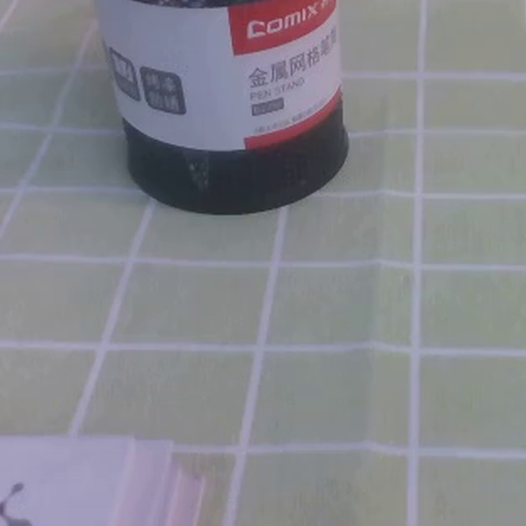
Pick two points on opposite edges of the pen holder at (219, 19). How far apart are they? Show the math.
Actual size ≈ 7.5 cm
Edges: (107, 58), (337, 51)
Apparent size = √((337 - 107)² + (58 - 51)²) = 230 px
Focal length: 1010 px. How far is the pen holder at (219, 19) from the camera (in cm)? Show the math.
Distance from the camera = focal length · actual size / apparent size = 1010 · 7.5 / 230 = 32.9 cm
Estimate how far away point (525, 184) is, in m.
0.366
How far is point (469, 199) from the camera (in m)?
0.359
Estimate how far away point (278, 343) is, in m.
0.309
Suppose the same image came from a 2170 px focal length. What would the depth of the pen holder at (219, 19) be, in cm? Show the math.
Distance from the camera = focal length · actual size / apparent size = 2170 · 7.5 / 230 = 70.8 cm
